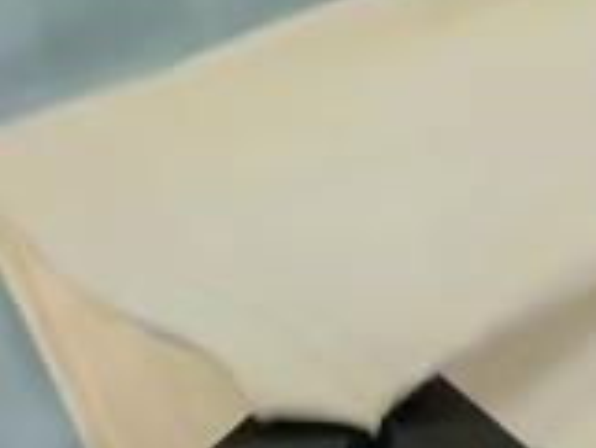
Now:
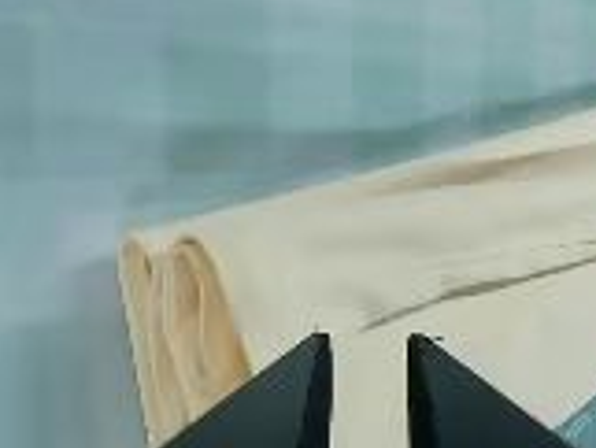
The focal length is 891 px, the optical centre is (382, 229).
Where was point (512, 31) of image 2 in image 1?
out of view
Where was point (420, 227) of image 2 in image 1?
[459, 71]
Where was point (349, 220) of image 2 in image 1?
[352, 83]
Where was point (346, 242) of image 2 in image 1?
[353, 111]
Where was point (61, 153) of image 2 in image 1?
out of view
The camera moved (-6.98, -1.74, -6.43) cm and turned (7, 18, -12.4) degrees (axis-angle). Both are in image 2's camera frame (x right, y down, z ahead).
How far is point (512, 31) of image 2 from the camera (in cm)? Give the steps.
Match in image 1: out of view, so can't triangulate
Depth: about 37.3 cm
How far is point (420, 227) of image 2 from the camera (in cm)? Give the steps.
Match in image 1: (459, 71)
Lens distortion: small
Without the rotation = (459, 71) rotated by (-7, -18, 12.4) degrees = (199, 169)
Disparity in x = 199 - 420 = -221 px
Pixels from centre = 199 - 382 = -183 px
Depth = (focal length * move right - pixels from centre * move ahead) / disparity = (891 * (-6.98) - (-183) * (-6.43)) / (-221) = (-6219.18 - 1176.69) / (-221) = -7395.87 / (-221) = 33.5 cm
